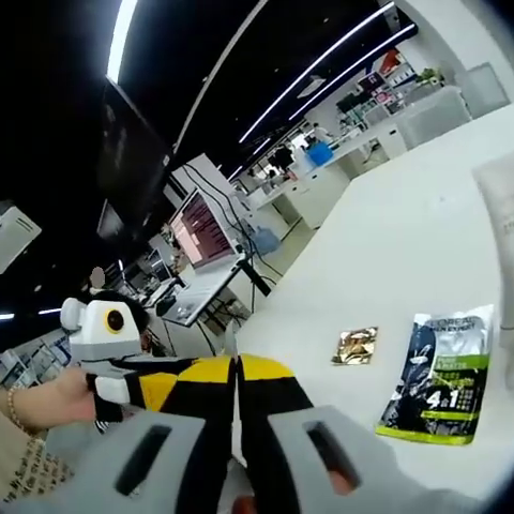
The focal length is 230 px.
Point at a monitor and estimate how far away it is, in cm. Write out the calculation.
Position in the image: (198, 232)
Opposite edges: (182, 206), (215, 260)
Size in the image = √((215 − 182)² + (260 − 206)²) = 63 px
Real size ≈ 21.5 cm
Depth = focal length × real size ÷ size in the image = 230 × 21.5 ÷ 63 = 78.5 cm
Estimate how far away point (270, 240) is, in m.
3.613
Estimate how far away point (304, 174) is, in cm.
271.7
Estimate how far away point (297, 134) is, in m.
4.866
